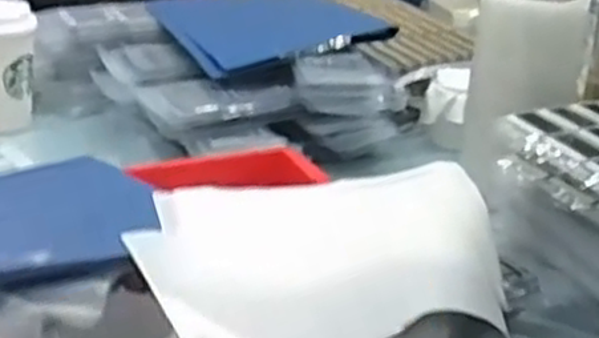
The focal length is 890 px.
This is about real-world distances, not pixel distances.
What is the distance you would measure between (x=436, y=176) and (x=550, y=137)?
11.3 cm

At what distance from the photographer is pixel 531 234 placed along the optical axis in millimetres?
869

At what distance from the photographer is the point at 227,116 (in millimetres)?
1014

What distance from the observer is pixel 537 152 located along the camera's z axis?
80.6 centimetres

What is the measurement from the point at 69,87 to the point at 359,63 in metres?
0.404

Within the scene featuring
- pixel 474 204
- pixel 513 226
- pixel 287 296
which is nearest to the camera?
pixel 287 296

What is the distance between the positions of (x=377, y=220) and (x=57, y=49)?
2.142 feet

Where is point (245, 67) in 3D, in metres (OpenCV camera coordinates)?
(-0.064, -0.122, 1.089)

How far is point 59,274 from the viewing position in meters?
0.646

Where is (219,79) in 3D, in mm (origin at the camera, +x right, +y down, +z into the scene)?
(-93, -107, 1083)

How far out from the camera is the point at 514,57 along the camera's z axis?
0.965 metres

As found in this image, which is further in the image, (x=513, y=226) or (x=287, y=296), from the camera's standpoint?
(x=513, y=226)

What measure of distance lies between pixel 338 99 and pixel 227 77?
0.138m

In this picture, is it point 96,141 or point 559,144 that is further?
point 96,141

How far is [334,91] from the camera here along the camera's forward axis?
104.9 centimetres

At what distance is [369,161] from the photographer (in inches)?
45.81

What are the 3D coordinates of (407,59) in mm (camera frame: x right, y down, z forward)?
(148, -150, 1215)

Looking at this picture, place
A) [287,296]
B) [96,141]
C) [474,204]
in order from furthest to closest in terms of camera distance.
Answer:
[96,141], [474,204], [287,296]

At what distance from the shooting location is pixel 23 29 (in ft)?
3.742

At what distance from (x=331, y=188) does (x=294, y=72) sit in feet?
0.935

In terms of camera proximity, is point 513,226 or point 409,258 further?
point 513,226

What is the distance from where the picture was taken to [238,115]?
3.353 ft

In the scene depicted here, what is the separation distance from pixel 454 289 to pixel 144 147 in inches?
20.12
